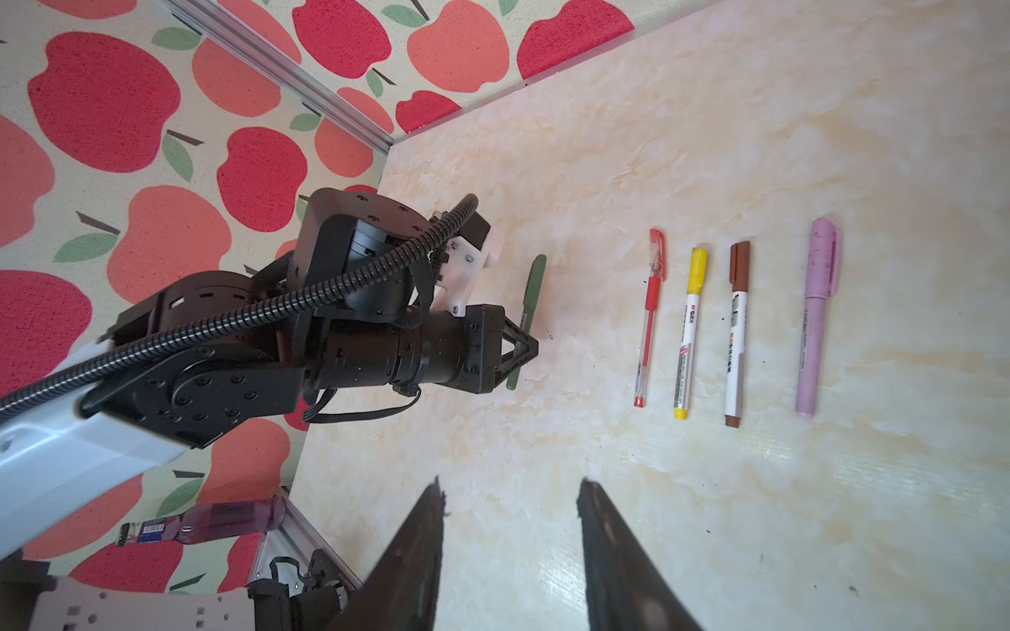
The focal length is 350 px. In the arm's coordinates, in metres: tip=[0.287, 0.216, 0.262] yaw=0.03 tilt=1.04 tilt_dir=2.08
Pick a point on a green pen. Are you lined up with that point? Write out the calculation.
Green pen: pixel (534, 281)
Going straight down, the gripper lands at: (704, 473)
Error right in the image ~ -0.147 m
Error up in the image ~ 0.200 m
Image right, in the arm's axes = (cos(yaw), sin(yaw)) = (cos(0.03), sin(0.03)) = (1.000, 0.030)
Image up, in the arm's axes = (-sin(yaw), cos(yaw)) = (-0.030, 1.000)
Move = error right * image right + error up * image up = -0.147 * (1.000, 0.030) + 0.200 * (-0.030, 1.000) = (-0.153, 0.196) m
New position = tip + move = (0.287, 0.216) + (-0.153, 0.196) = (0.134, 0.412) m
Length of the move = sqrt((-0.153)**2 + 0.196**2) = 0.249 m
Lined up (within 0.02 m)? 0.249 >= 0.02, so no
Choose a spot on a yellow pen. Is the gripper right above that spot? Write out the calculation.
Yellow pen: pixel (699, 255)
Going straight down, the gripper lands at: (704, 473)
Error right in the image ~ 0.033 m
Error up in the image ~ 0.164 m
Image right, in the arm's axes = (cos(yaw), sin(yaw)) = (cos(0.03), sin(0.03)) = (1.000, 0.030)
Image up, in the arm's axes = (-sin(yaw), cos(yaw)) = (-0.030, 1.000)
Move = error right * image right + error up * image up = 0.033 * (1.000, 0.030) + 0.164 * (-0.030, 1.000) = (0.028, 0.165) m
New position = tip + move = (0.287, 0.216) + (0.028, 0.165) = (0.315, 0.381) m
Length of the move = sqrt(0.028**2 + 0.165**2) = 0.167 m
Lined up (within 0.02 m)? 0.167 >= 0.02, so no
